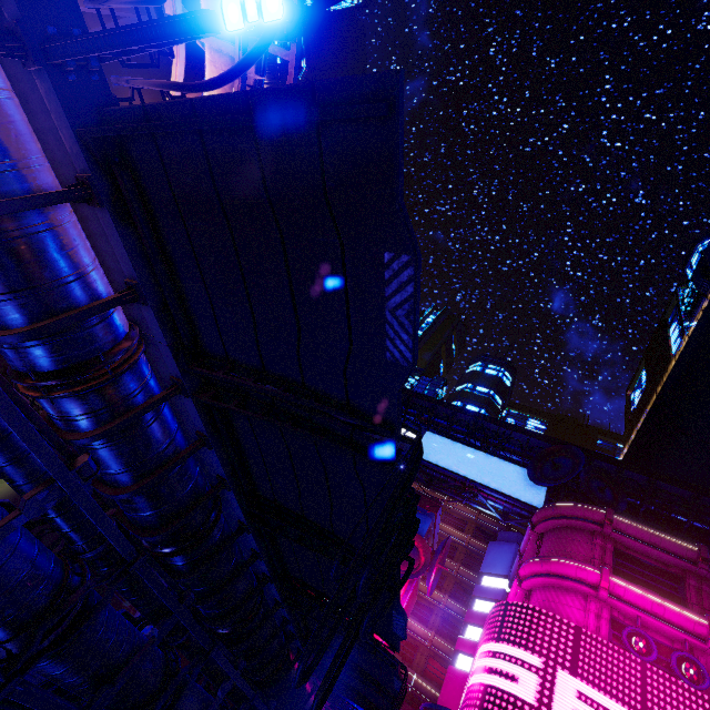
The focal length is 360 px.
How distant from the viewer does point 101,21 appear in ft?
14.9

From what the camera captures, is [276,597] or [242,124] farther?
[276,597]

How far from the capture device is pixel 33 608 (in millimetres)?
5867

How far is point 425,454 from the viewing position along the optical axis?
3859 centimetres

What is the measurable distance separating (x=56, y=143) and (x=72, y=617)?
7.77 m

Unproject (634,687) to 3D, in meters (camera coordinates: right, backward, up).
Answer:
(13.57, -17.27, -16.16)

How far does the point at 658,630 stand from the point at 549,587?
5.51 meters

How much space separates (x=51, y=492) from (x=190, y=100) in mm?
5838

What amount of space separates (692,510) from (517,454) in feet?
46.4

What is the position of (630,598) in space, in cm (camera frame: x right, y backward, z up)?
(1633, -2103, -1443)

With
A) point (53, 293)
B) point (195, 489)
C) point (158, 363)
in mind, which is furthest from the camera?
point (195, 489)

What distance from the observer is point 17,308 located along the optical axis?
15.7 feet

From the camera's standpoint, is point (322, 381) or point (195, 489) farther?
point (195, 489)

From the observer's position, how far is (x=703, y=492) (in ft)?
102

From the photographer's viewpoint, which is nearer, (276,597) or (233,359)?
(233,359)

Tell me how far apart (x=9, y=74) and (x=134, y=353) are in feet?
13.3

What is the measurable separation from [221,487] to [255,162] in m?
7.30

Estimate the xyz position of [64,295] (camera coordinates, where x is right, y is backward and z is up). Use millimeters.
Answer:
(-4134, -5059, 846)

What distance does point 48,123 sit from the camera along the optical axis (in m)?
4.76

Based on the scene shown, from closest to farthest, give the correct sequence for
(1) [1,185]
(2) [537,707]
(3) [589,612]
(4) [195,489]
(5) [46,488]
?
(1) [1,185] < (5) [46,488] < (4) [195,489] < (2) [537,707] < (3) [589,612]

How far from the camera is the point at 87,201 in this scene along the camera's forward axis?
16.0 ft

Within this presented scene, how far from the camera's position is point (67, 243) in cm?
499

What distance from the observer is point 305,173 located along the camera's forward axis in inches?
142
